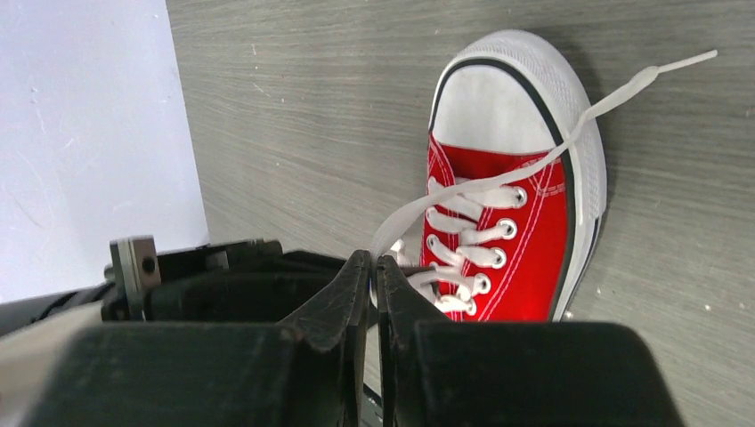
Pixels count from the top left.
With respect to the gripper tips, the lateral displacement of the shoe at (512, 205) is 6.5cm to the right.
Along the gripper's pointing direction, the shoe at (512, 205) lies ahead of the fingertips by 3.7cm.
